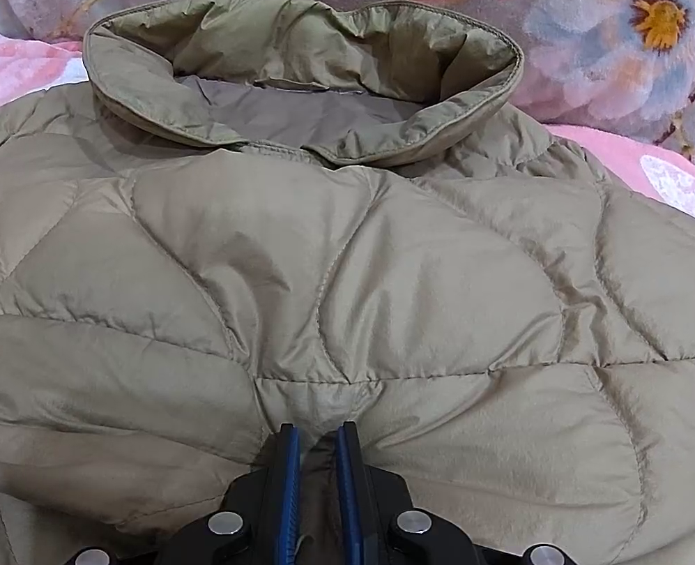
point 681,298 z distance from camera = 5.7 inches
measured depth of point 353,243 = 5.7 inches
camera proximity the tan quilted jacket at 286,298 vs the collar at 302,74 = the tan quilted jacket
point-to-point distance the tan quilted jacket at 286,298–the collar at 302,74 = 7.6 inches
